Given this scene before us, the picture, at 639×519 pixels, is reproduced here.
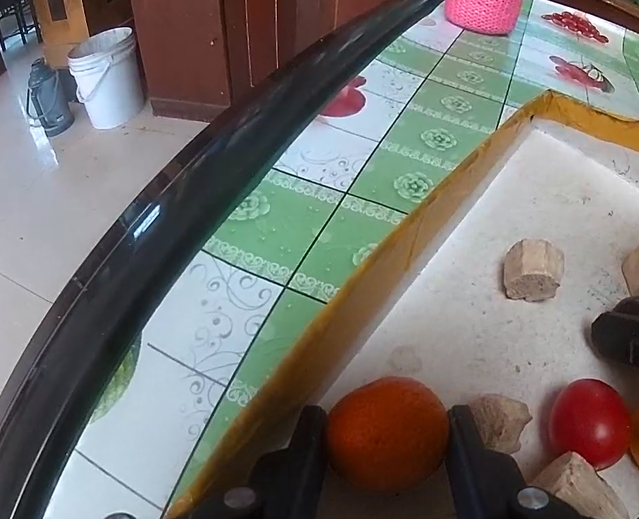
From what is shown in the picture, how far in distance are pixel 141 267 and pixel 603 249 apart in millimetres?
213

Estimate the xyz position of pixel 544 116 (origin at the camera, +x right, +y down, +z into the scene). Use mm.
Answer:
(131, -91, 218)

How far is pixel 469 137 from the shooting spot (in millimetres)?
229

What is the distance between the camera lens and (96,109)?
4.955 feet

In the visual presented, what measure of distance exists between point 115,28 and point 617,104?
6.255 ft

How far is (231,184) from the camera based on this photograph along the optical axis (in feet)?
0.64

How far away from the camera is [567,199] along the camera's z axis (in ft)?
0.64

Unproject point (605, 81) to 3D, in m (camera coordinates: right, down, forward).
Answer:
(0.269, -0.187, 0.316)

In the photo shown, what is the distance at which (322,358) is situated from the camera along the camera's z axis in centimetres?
11.6

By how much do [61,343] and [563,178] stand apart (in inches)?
10.22

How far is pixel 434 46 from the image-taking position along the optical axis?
316 millimetres

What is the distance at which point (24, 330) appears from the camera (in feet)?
3.29

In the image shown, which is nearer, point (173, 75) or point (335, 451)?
point (335, 451)

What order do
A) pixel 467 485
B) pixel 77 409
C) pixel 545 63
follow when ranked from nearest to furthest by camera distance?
1. pixel 467 485
2. pixel 77 409
3. pixel 545 63

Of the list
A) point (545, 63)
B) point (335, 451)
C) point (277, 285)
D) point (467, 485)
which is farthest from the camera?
point (545, 63)

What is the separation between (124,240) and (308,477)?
0.456ft

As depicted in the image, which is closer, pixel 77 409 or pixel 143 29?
pixel 77 409

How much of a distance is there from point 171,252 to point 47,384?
74 mm

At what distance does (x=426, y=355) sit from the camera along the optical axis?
0.463 feet

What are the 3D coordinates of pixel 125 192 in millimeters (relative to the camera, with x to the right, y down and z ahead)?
(-665, -238, 1317)

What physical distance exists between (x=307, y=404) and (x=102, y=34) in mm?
1942

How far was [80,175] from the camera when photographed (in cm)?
140.6
